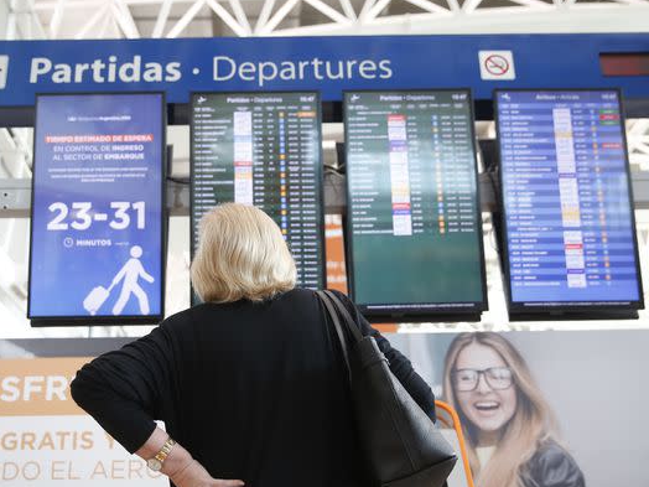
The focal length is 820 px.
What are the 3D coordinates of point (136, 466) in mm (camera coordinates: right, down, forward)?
(-942, 1120, 4092)

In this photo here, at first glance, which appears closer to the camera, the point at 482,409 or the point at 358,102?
the point at 482,409

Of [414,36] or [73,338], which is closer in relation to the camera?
[73,338]

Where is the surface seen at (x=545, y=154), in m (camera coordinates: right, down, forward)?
(1.35, -0.55, 5.16)

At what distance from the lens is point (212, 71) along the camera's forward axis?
5360 millimetres

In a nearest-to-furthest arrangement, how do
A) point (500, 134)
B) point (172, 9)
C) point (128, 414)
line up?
point (128, 414) < point (500, 134) < point (172, 9)

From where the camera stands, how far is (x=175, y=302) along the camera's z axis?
20743 mm

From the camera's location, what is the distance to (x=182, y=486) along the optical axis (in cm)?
192

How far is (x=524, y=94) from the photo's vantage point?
5.31m

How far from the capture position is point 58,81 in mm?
5308

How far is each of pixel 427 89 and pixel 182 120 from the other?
1.61 metres

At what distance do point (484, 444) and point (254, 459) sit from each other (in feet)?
8.66

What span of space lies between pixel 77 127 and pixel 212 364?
3345 mm

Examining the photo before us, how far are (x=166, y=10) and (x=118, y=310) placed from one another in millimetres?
10262

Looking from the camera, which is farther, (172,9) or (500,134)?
(172,9)

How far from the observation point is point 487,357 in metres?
4.51

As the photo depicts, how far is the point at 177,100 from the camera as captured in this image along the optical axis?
527cm

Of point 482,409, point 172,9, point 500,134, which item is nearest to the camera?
point 482,409

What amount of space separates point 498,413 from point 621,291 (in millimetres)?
1096

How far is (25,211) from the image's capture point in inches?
198

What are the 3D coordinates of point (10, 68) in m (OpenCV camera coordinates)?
(-2.07, -1.15, 5.33)

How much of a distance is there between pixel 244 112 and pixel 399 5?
12.8 meters

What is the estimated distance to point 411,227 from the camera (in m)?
4.89
